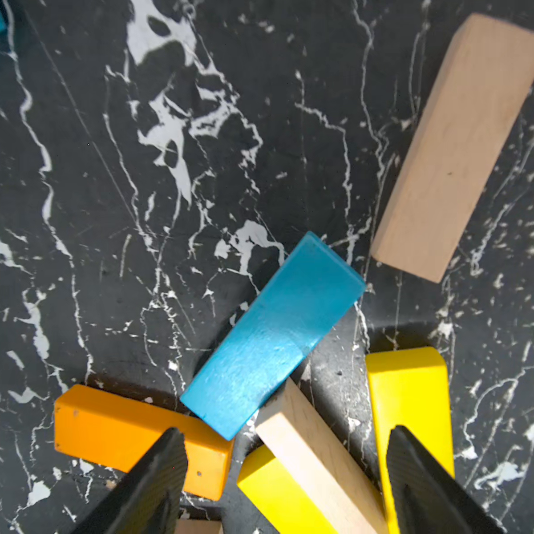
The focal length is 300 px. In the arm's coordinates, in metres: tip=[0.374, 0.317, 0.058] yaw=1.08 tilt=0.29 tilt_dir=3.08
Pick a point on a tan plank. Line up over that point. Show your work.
Tan plank: at (494, 54)
Where the gripper would land: (302, 367)
Error right in the picture: about 0.058 m
Error up in the picture: about 0.110 m
Picture right, in the arm's axes = (cos(yaw), sin(yaw)) = (cos(1.08), sin(1.08)) = (0.471, 0.882)
Picture up, in the arm's axes = (-sin(yaw), cos(yaw)) = (-0.882, 0.471)
Move = error right * picture right + error up * picture up = 0.058 * (0.471, 0.882) + 0.110 * (-0.882, 0.471) = (-0.070, 0.103) m
Goal = tip + move = (0.374, 0.317) + (-0.070, 0.103) = (0.304, 0.420) m
Length of the move = sqrt((-0.070)^2 + 0.103^2) = 0.125 m
Already lined up (within 0.02 m)? 0.125 >= 0.02, so no
